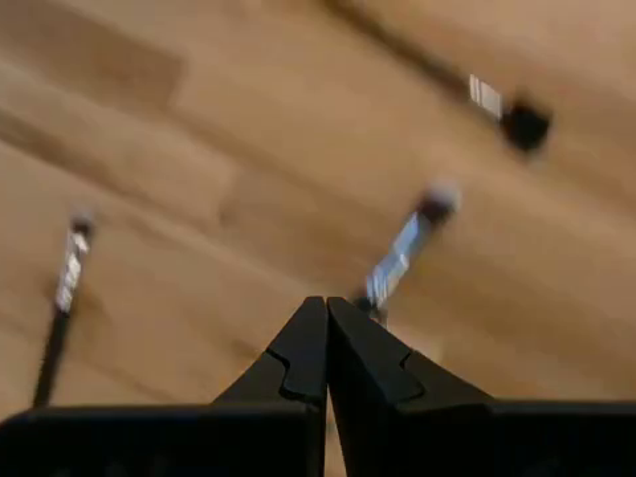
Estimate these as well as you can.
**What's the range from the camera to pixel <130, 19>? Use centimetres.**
roughly 23.7 cm

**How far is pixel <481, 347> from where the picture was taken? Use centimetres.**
roughly 23.9 cm

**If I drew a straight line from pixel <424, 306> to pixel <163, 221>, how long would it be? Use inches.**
roughly 6.0 in

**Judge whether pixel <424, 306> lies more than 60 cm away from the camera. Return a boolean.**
false

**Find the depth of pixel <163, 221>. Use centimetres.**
roughly 23.6 cm

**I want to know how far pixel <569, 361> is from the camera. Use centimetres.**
roughly 24.0 cm

